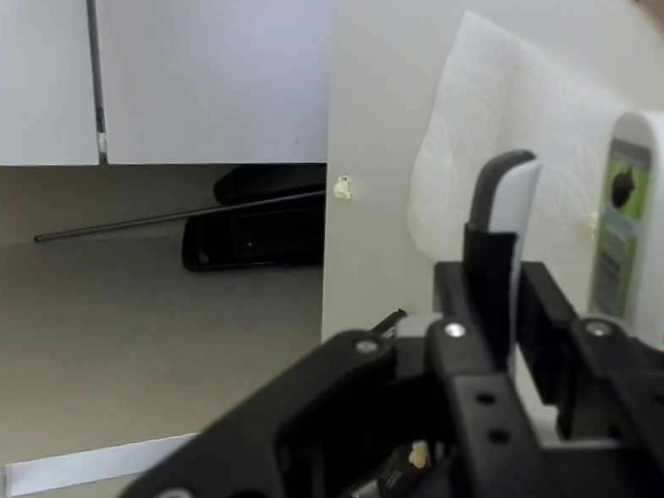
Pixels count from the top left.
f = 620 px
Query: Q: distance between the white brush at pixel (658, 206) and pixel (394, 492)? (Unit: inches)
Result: 14.0 in
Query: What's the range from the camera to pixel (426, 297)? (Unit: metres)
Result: 0.512 m
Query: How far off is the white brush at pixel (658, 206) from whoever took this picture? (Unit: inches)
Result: 5.6 in
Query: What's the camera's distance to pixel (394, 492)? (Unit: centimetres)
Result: 44.4 cm
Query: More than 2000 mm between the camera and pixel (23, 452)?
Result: No
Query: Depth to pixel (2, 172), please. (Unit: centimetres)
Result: 199.7 cm
